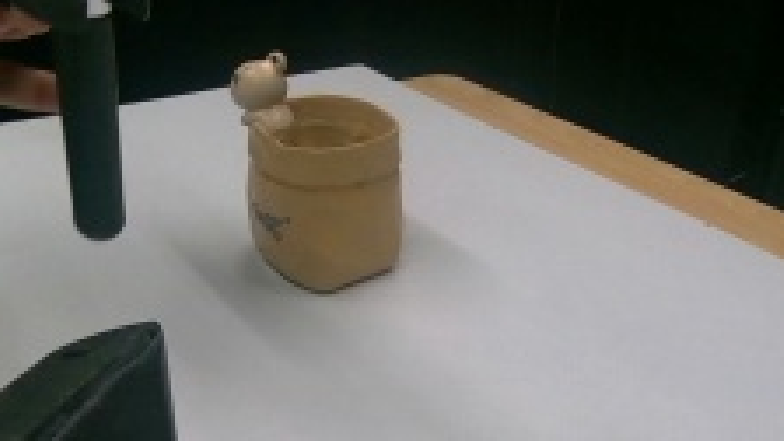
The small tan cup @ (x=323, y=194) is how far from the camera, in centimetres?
Its depth is about 35.2 cm.

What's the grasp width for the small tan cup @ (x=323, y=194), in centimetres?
Something like 7.4 cm.

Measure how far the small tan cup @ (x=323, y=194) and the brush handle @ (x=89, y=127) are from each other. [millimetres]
Somewhere around 131 mm.

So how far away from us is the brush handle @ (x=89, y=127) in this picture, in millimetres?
Depth: 232 mm.

